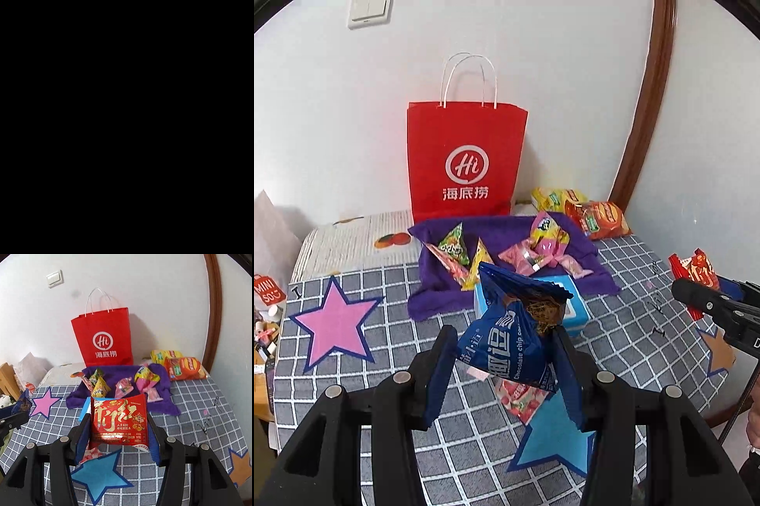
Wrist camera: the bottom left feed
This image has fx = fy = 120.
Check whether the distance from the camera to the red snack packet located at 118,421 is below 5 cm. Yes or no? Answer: no
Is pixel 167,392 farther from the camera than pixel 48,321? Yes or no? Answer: no
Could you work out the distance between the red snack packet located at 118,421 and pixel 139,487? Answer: 24.0 cm
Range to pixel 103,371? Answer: 53.7 cm
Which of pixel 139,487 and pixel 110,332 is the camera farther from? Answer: pixel 110,332
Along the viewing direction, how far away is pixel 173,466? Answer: 4.7 cm
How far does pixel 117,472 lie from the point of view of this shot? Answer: 22.7 cm
